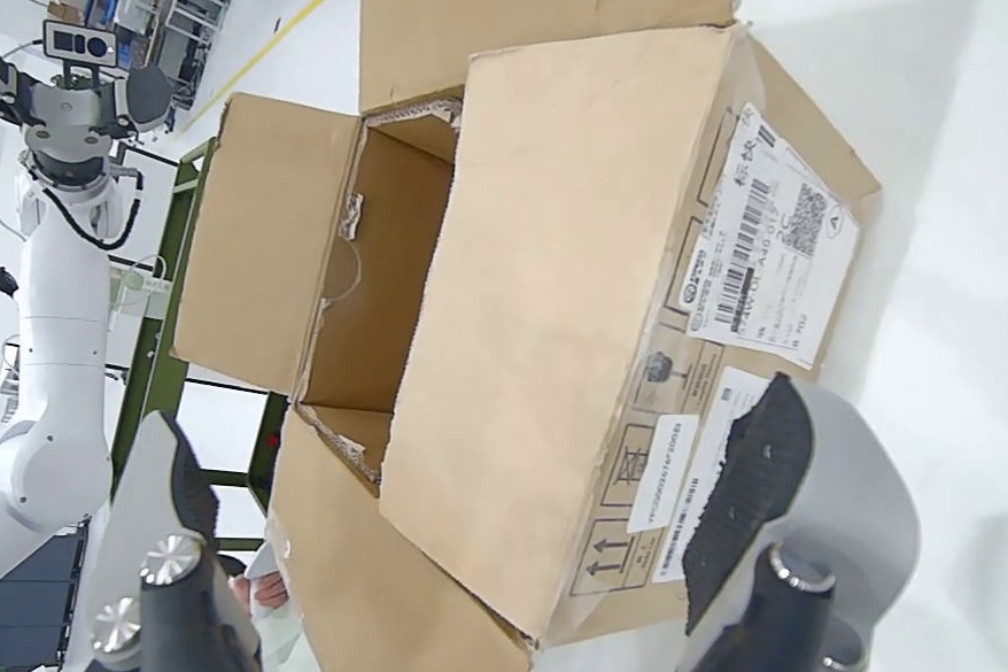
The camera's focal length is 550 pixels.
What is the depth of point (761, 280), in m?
0.219
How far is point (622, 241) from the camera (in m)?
0.195
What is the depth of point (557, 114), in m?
0.222
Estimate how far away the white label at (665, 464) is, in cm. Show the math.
True span: about 5.0 cm
Edges: (647, 530), (680, 415)
Span in pixels = sqrt((680 - 647)^2 + (530 - 415)^2) = 120 px
Distance from the camera = focal length * true span / span in pixels = 550 * 5.0 / 120 = 22.9 cm
